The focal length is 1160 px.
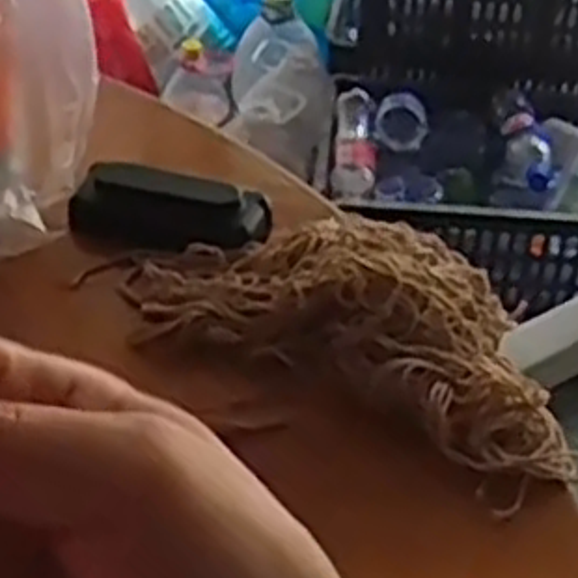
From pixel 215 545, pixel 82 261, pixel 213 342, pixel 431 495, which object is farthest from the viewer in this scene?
pixel 82 261

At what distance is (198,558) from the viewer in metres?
0.198

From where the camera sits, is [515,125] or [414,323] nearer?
[414,323]

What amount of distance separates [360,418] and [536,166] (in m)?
1.109

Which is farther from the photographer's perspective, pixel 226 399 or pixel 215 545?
pixel 226 399

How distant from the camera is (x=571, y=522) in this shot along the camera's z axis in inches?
19.49

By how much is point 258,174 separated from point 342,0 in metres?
1.208

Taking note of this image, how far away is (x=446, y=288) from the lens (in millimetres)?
574

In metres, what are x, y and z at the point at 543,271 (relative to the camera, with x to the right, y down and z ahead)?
(0.347, -0.024, 1.563)

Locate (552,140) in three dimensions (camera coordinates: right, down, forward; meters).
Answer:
(0.370, -0.208, 1.610)

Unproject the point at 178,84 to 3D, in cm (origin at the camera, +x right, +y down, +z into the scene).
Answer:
(-16.0, -29.8, 173.3)

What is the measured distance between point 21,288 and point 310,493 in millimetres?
206

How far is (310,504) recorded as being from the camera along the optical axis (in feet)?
1.674

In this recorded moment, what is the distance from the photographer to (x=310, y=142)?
66.78 inches

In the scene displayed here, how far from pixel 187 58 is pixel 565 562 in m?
1.326

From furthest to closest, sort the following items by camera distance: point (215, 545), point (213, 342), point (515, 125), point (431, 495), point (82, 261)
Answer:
point (515, 125) → point (82, 261) → point (213, 342) → point (431, 495) → point (215, 545)

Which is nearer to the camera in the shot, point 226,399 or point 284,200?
point 226,399

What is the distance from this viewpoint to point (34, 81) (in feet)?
2.159

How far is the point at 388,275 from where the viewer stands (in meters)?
0.544

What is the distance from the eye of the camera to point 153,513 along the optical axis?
19.6 cm

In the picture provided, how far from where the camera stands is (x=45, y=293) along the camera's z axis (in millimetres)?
619

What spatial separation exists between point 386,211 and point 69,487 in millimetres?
1314

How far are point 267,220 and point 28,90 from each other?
5.96 inches
